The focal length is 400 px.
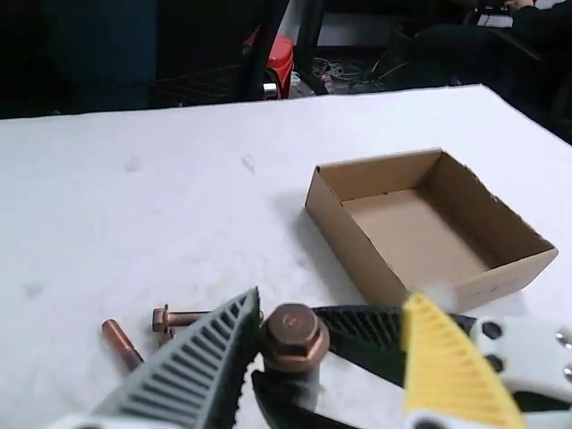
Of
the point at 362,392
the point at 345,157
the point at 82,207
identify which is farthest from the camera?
the point at 345,157

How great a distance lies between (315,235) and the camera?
1.309 ft

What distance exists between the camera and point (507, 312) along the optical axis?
378 millimetres

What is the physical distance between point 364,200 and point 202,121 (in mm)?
226

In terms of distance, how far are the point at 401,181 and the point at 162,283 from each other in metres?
0.291

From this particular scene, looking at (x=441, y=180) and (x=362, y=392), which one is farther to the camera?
(x=441, y=180)

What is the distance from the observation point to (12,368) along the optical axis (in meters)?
0.264

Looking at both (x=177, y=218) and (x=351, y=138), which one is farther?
(x=351, y=138)

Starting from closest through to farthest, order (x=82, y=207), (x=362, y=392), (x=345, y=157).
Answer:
(x=362, y=392)
(x=82, y=207)
(x=345, y=157)

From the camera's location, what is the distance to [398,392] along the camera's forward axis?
29.8 cm

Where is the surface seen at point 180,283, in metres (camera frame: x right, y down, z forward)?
(-0.089, 0.056, 0.332)

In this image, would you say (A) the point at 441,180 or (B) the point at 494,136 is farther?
(B) the point at 494,136

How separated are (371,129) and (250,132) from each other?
0.176 m

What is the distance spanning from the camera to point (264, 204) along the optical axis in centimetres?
42.1

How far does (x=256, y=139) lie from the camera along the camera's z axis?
498mm

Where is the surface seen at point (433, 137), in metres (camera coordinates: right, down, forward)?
(0.211, -0.114, 0.589)

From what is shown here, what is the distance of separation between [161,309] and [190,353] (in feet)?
0.691

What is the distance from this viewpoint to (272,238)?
38.7cm

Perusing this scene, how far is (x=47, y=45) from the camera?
0.506 m

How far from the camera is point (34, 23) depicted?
0.492 meters

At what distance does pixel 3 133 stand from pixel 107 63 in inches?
6.27

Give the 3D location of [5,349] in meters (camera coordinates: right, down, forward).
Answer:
(-0.190, 0.090, 0.271)

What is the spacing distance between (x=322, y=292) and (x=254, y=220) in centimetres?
10.2
